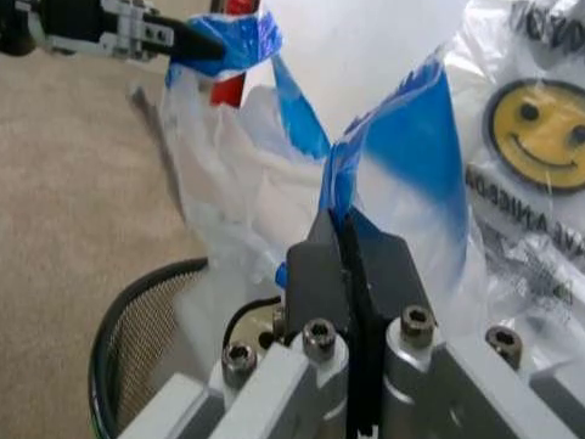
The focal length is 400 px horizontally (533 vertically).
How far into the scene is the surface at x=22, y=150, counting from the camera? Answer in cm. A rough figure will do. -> Roughly 100 cm
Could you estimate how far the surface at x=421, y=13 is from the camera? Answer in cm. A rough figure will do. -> Roughly 61 cm
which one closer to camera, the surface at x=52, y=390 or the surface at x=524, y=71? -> The surface at x=524, y=71
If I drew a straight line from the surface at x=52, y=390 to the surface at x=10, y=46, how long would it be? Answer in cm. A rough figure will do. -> Roughly 37 cm
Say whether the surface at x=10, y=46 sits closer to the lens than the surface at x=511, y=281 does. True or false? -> True
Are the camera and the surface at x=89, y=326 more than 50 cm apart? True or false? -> True
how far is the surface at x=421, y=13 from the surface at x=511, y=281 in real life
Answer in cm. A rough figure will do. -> Roughly 34 cm
